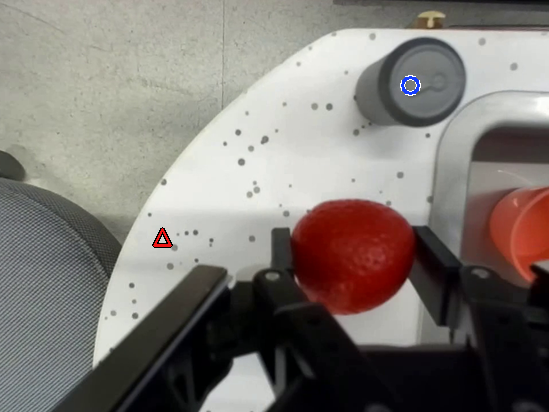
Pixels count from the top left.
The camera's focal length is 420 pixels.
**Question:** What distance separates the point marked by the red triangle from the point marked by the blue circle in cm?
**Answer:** Approximately 12.7 centimetres

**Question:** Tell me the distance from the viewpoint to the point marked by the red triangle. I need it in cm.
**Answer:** Approximately 19.7 centimetres

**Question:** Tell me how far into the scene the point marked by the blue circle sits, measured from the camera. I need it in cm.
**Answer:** Approximately 12.8 centimetres

